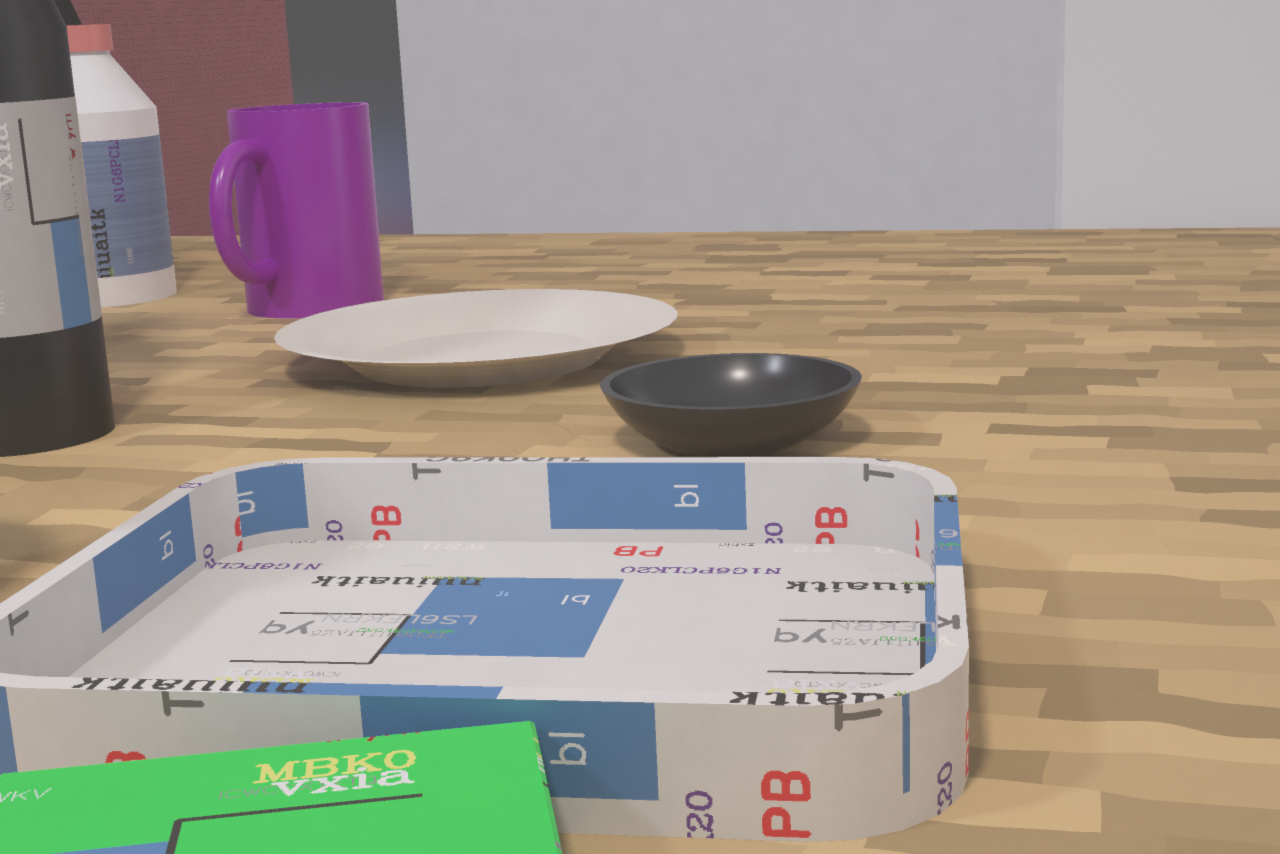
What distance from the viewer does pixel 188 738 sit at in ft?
0.957

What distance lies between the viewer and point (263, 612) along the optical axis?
39.0cm

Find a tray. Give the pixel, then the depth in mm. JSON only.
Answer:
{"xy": [532, 615], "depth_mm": 380}

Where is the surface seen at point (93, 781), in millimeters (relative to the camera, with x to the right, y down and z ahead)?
(-86, 55, 264)

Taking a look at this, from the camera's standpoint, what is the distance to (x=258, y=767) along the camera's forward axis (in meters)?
0.266

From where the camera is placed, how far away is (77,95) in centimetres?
84.3

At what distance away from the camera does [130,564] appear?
15.13 inches

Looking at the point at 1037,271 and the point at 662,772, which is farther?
the point at 1037,271

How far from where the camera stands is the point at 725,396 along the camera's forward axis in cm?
56.2

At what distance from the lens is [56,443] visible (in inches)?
22.28

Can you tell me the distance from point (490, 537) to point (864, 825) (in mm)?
179

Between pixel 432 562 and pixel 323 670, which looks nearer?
pixel 323 670

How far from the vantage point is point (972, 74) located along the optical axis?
169.2 cm

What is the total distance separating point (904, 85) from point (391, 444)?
1.261m

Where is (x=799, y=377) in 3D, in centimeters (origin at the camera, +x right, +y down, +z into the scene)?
(5.3, -1.6, 55.6)

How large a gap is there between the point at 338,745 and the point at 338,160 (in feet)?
1.827

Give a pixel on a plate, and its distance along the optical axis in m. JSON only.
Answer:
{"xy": [476, 335], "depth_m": 0.716}

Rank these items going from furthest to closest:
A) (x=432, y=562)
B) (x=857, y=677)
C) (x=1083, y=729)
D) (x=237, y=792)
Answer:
1. (x=432, y=562)
2. (x=857, y=677)
3. (x=1083, y=729)
4. (x=237, y=792)

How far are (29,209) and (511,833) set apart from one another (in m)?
0.378
